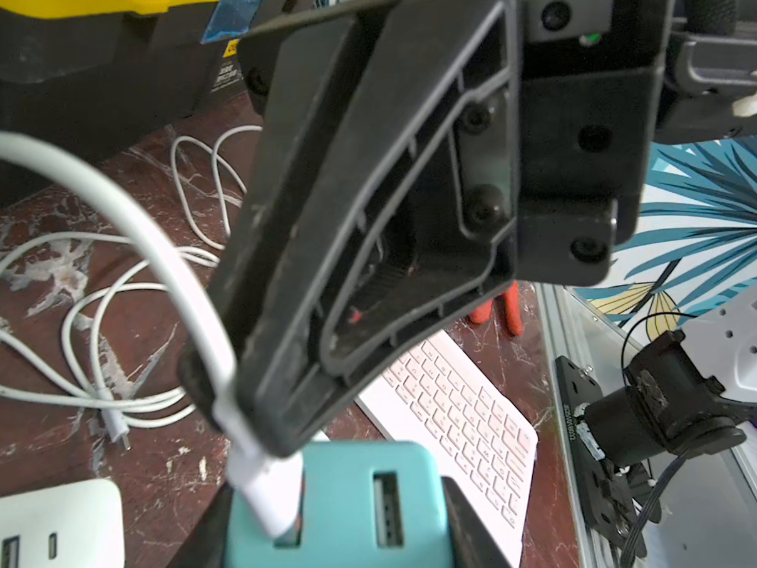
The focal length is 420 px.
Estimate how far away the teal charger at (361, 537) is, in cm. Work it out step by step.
True span ≈ 3.9 cm
Edges: (227, 537), (449, 537)
Span in the image = 449 - 227 = 222 px
Depth = focal length * true span / span in the image = 420 * 3.9 / 222 = 7.4 cm
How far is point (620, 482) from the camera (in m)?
0.425
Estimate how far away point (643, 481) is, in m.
0.426
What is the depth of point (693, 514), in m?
0.492
